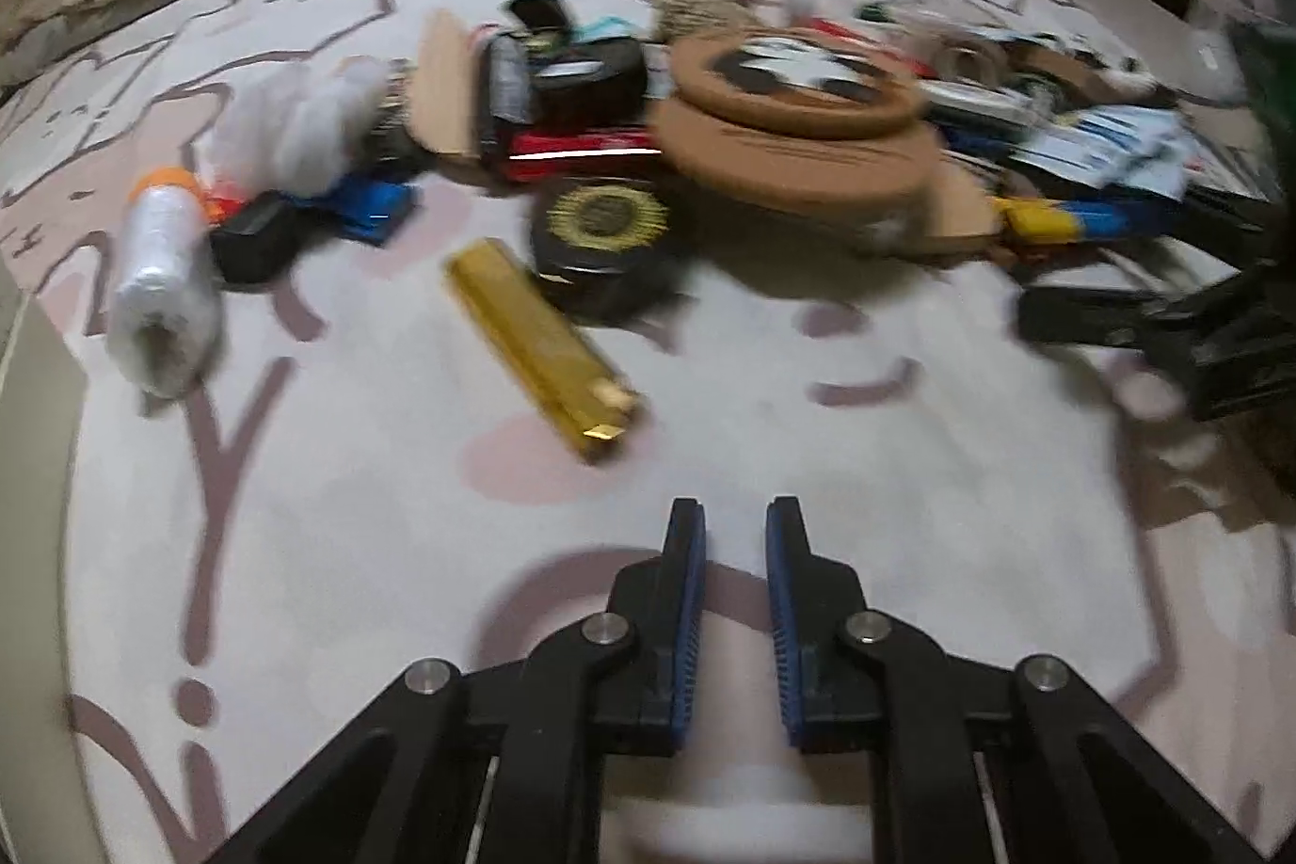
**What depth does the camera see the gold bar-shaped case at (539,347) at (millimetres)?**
142 millimetres

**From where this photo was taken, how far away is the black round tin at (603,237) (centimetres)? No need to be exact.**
16 centimetres

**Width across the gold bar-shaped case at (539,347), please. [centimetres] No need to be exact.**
2 centimetres

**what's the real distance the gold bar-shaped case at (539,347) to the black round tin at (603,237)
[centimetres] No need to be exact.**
4 centimetres

